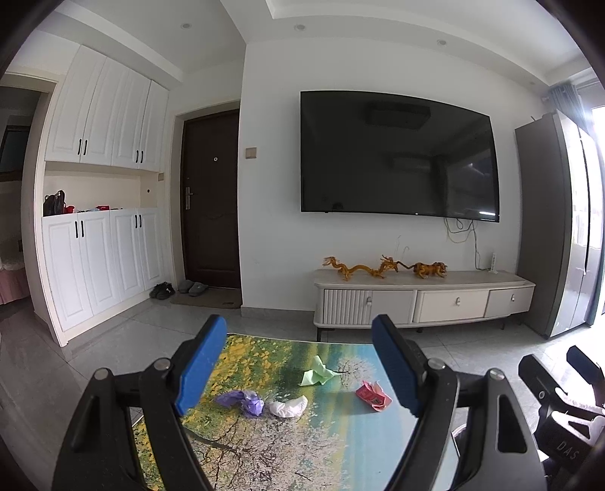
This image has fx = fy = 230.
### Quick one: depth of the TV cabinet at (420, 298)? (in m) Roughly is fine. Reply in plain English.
The estimated depth of the TV cabinet at (420, 298) from the camera is 1.30 m.

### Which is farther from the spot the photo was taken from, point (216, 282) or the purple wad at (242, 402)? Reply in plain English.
Between the purple wad at (242, 402) and point (216, 282), the one that lies farther from the camera is point (216, 282).

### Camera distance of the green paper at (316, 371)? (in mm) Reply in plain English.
From where the picture was taken, the green paper at (316, 371) is about 456 mm away.

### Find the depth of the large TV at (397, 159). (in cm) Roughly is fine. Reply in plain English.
From the viewpoint of this photo, the large TV at (397, 159) is 138 cm away.

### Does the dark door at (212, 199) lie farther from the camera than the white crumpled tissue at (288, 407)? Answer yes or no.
yes

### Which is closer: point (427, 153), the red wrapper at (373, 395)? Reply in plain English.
When point (427, 153) and the red wrapper at (373, 395) are compared by distance to the camera, the closer is the red wrapper at (373, 395).

